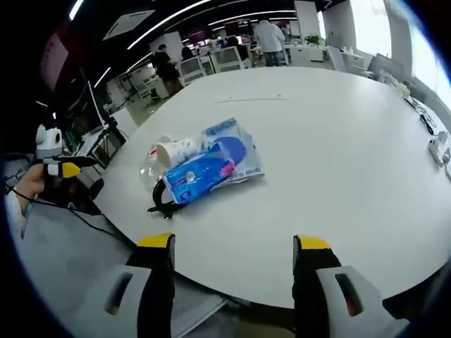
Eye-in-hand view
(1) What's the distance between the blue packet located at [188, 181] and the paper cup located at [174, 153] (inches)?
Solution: Approximately 3.2 in
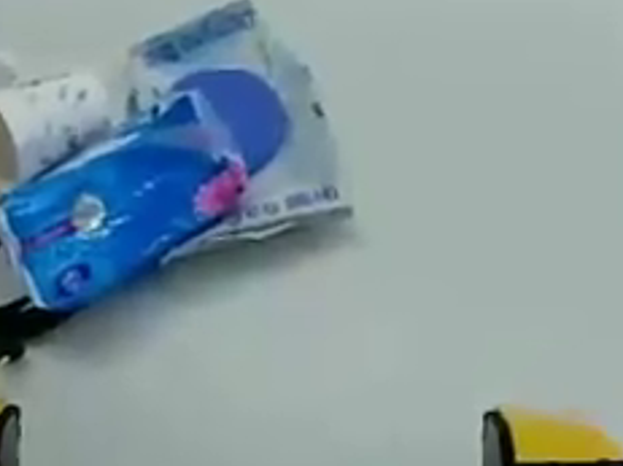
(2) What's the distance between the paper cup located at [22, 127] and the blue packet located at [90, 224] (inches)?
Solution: Approximately 3.1 in
